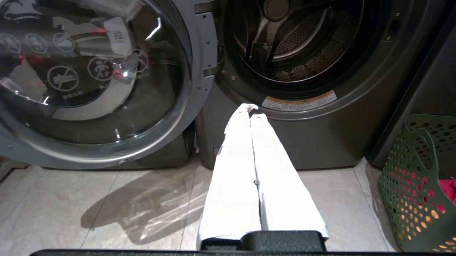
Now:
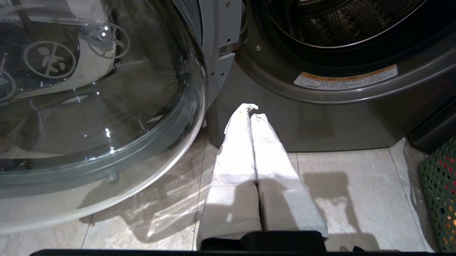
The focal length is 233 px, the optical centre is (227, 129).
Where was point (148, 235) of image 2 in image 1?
[141, 238]
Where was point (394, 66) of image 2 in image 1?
[332, 91]
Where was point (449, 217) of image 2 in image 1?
[402, 216]
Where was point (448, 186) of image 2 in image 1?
[397, 189]
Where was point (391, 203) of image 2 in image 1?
[356, 211]
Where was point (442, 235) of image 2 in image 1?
[398, 233]
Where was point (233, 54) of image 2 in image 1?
[213, 75]
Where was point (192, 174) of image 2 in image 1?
[184, 189]
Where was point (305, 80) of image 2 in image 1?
[270, 102]
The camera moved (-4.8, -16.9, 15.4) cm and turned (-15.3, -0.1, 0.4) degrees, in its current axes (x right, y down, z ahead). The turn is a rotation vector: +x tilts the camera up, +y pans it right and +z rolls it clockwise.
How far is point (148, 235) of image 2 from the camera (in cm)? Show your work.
Same point in image 1: (141, 238)
Lens distortion: small
Without the rotation = (141, 238) rotated by (15.3, 0.1, -0.4) degrees = (149, 170)
Shift in y = 170 − 235 = -65 px
Pixels from centre = 170 − 129 = 41 px
Depth = (focal length × move down − pixels from centre × move ahead) ÷ shift = (233 × (-16.9) − 41 × 15.4) ÷ (-65) = (-3937.7 − 631.4) ÷ (-65) = -4569.1 ÷ (-65) = 70.3 cm
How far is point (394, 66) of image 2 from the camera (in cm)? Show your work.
Same point in image 1: (332, 91)
Lens distortion: small
Without the rotation = (332, 91) rotated by (15.3, 0.1, -0.4) degrees = (341, 22)
Shift in x = 341 − 394 = -53 px
Pixels from centre = 341 − 227 = 114 px
Depth = (focal length × move right − pixels from centre × move ahead) ÷ shift = (233 × (-4.8) − 114 × 15.4) ÷ (-53) = (-1118.4 − 1755.6) ÷ (-53) = -2874 ÷ (-53) = 54.2 cm
